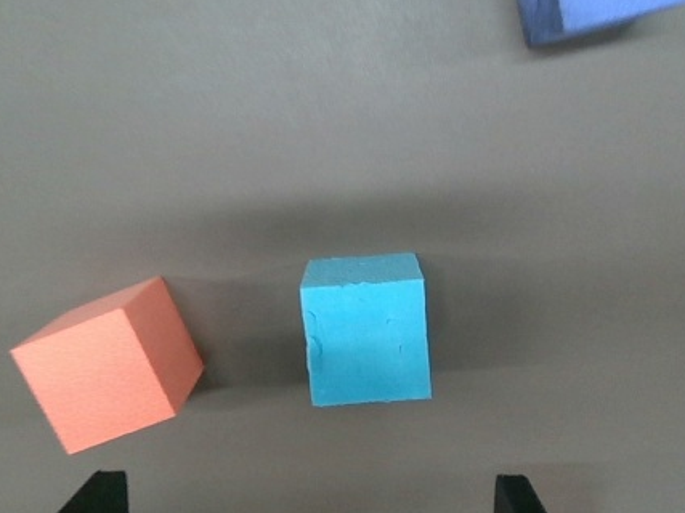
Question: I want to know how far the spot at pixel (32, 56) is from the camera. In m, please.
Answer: 0.321 meters

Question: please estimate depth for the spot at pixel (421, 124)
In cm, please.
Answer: 32.7 centimeters

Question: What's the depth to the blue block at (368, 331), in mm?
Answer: 294 millimeters

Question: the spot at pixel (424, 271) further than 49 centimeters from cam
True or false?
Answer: false

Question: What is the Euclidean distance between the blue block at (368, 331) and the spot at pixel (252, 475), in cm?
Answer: 14.5 centimeters

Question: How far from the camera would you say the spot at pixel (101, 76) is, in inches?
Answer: 12.7 inches

